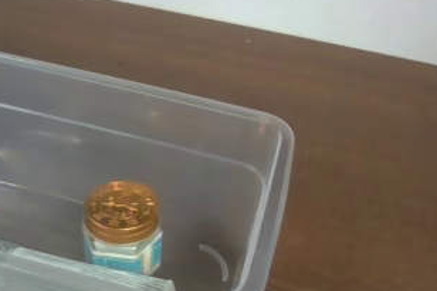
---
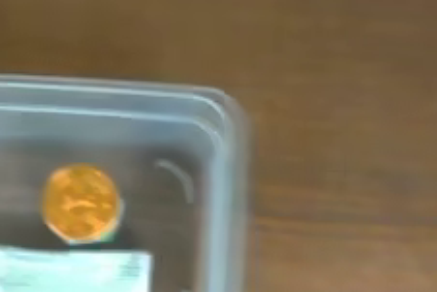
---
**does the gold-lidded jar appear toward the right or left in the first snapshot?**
Left.

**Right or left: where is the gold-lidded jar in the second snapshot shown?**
Left.

